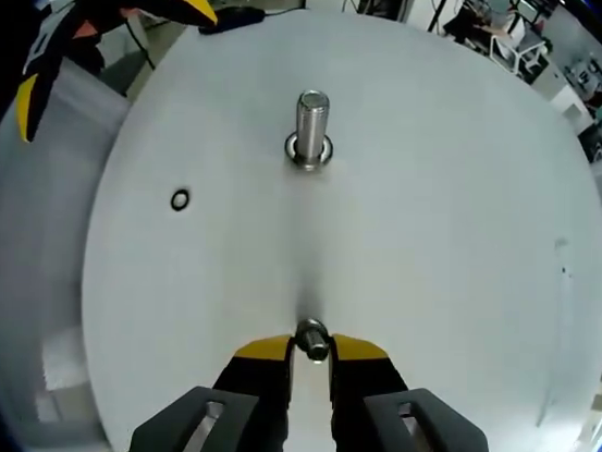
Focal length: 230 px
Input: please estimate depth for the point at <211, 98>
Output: 206 millimeters
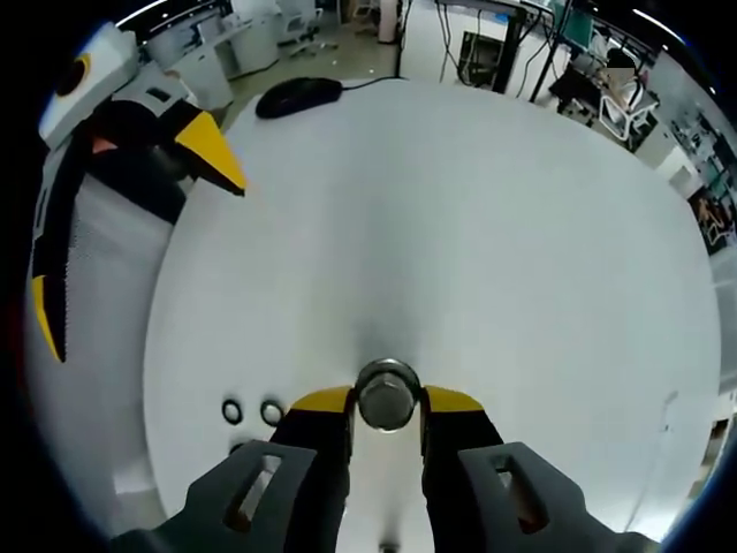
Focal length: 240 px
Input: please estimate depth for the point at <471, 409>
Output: 80 millimeters
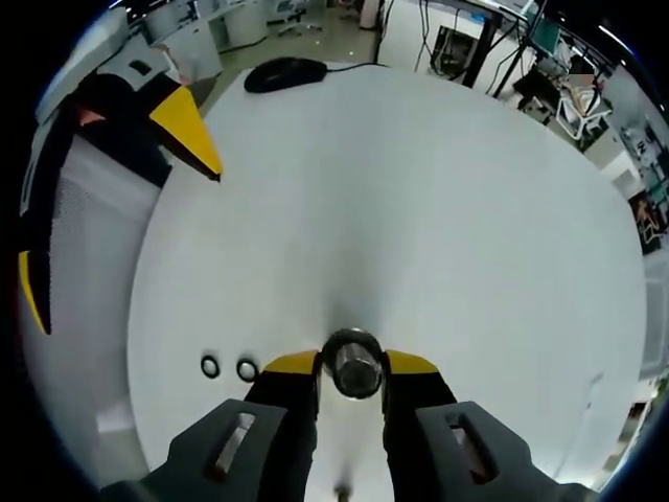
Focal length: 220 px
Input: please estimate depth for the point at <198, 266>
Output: 155 millimeters
